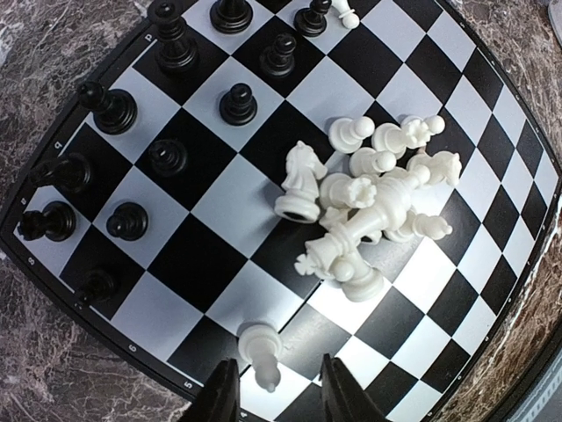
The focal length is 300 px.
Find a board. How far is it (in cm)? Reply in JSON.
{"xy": [209, 272], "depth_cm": 12.4}
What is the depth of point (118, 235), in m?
0.096
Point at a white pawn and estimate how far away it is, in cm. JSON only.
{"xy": [346, 134], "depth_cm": 12.0}
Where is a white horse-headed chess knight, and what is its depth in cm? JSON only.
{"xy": [297, 206], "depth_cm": 11.2}
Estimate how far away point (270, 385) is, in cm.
9.9
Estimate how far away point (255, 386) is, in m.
0.130
